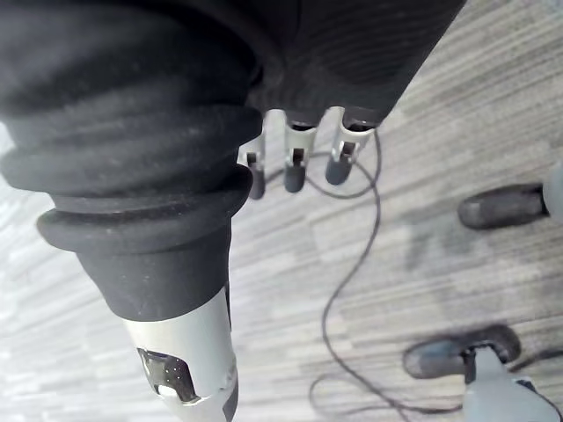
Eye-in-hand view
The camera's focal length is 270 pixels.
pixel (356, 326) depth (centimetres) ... 59.0
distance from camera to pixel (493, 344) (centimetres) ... 48.0
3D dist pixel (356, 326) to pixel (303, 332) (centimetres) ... 13.2
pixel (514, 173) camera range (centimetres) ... 46.7
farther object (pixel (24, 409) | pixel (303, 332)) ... pixel (24, 409)
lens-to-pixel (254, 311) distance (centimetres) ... 70.4
